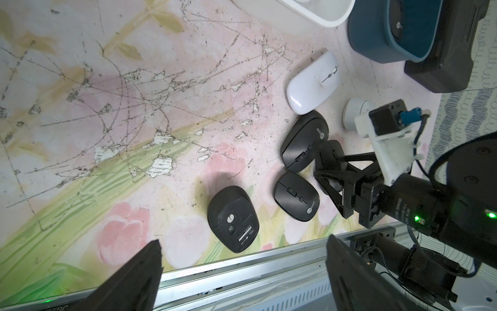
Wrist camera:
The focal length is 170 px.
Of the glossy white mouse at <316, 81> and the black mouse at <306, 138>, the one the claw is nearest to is the black mouse.
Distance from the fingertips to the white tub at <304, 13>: 20.9cm.
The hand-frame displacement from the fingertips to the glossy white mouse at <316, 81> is 10.5cm right, 5.9cm up and 20.6cm forward.
